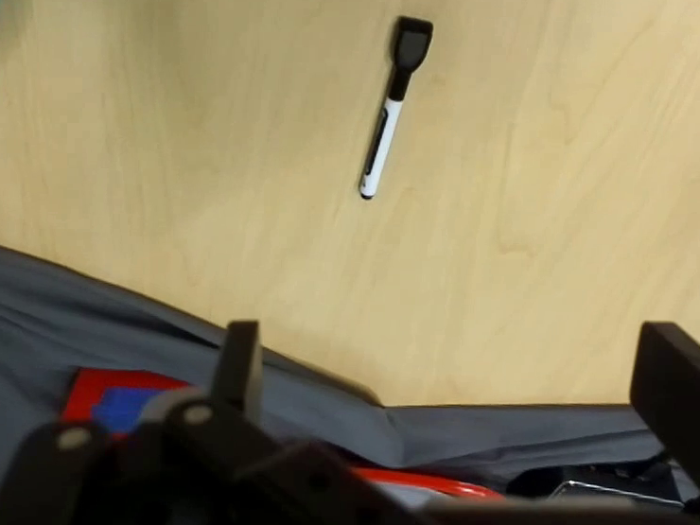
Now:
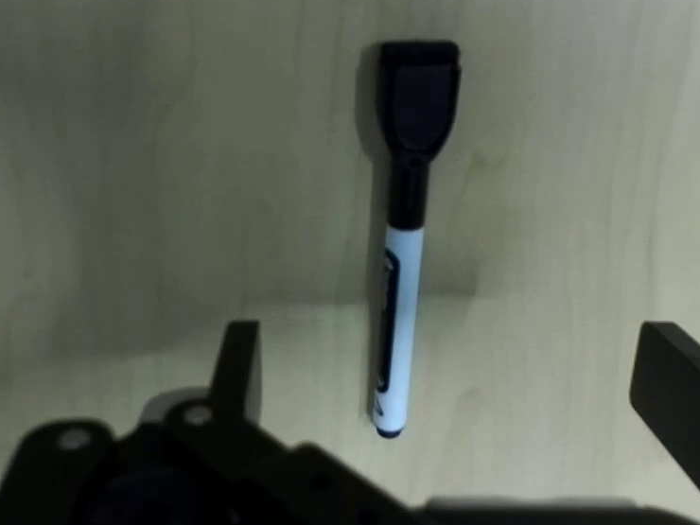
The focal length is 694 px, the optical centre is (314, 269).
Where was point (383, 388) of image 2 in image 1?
[368, 173]
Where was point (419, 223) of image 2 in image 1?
[401, 99]
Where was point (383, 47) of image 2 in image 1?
[401, 19]
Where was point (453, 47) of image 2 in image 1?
[431, 25]
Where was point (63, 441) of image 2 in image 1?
on the gripper
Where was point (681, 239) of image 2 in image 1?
[524, 138]
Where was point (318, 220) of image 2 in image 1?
[357, 86]
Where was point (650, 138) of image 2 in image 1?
[515, 86]
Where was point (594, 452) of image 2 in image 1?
[465, 239]
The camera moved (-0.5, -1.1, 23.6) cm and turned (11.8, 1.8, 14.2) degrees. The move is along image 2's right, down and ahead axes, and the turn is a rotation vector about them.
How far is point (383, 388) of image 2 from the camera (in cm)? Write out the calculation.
Same point in image 1: (368, 173)
Lens distortion: small
Corrected for the turn = (368, 173) rotated by (-11.8, -1.8, -14.2) degrees = (339, 308)
Disparity in y = 308 - 388 = -80 px
Pixels from centre = 308 - 269 = 39 px
Depth = (focal length * move down - pixels from centre * move ahead) / disparity = (694 * (-1.1) - 39 * 23.6) / (-80) = (-763.4 - 920.4) / (-80) = -1683.8 / (-80) = 21.0 cm
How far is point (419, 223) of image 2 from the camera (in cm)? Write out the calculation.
Same point in image 1: (401, 99)
Lens distortion: small
Corrected for the turn = (401, 99) rotated by (-11.8, -1.8, -14.2) degrees = (351, 231)
Disparity in x = 351 - 419 = -68 px
Pixels from centre = 351 - 314 = 37 px
Depth = (focal length * move right - pixels from centre * move ahead) / disparity = (694 * (-0.5) - 37 * 23.6) / (-68) = (-347 - 873.2) / (-68) = -1220.2 / (-68) = 17.9 cm
